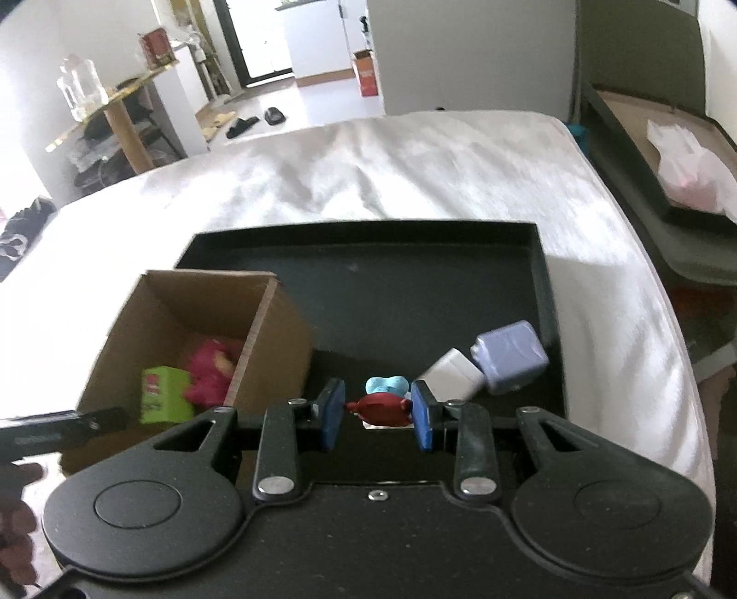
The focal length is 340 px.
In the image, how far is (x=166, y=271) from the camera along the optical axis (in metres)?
0.235

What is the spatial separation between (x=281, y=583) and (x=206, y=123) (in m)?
2.713

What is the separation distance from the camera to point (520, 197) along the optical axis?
1.219 feet

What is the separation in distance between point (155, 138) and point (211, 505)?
70.77 inches

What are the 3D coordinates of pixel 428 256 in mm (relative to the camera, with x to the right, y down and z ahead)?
(48, -44, 324)

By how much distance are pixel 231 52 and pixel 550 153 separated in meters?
3.128

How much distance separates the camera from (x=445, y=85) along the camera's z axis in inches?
47.94

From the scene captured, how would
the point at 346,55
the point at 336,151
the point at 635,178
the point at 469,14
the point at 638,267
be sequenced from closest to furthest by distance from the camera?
the point at 638,267, the point at 635,178, the point at 336,151, the point at 469,14, the point at 346,55

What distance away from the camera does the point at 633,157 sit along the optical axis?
37.3cm

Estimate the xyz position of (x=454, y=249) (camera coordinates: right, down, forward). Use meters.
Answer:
(0.074, -0.052, 0.324)

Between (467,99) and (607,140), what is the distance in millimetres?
1026

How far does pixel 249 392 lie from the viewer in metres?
0.179

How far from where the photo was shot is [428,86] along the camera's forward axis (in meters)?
1.229

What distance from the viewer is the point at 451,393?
0.747 ft

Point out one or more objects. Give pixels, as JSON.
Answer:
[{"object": "figurine", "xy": [384, 403]}, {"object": "gold-edged side shelf", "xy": [112, 99]}]

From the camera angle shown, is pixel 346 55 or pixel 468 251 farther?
pixel 346 55

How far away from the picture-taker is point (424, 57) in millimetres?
1120

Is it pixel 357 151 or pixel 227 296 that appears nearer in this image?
pixel 227 296
